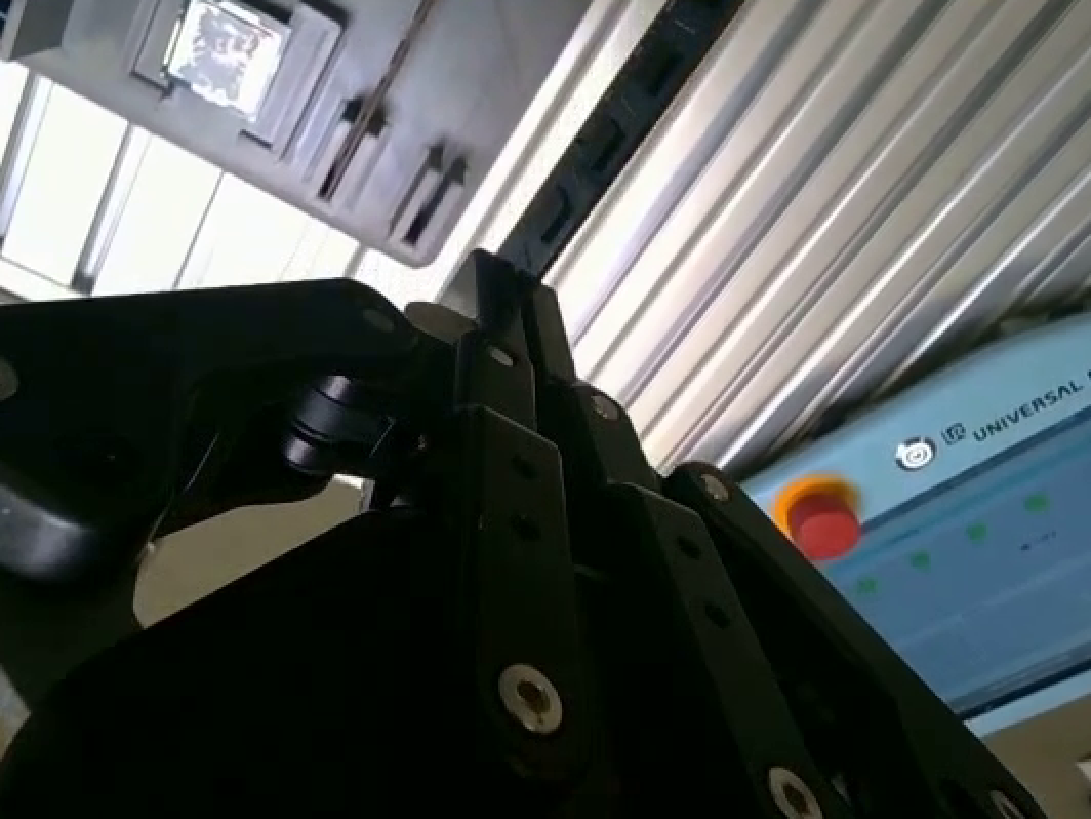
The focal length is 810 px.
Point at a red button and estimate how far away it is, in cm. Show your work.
Position in the image: (825, 528)
Endpoints: (806, 492), (838, 557)
Size in pixels = sqrt((838 - 806)^2 + (557 - 492)^2) = 72 px
Physical size ≈ 3.0 cm
Depth = focal length * physical size / size in pixels = 810 * 3.0 / 72 = 33.8 cm
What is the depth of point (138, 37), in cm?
28.3
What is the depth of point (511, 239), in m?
0.16
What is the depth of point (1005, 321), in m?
0.35
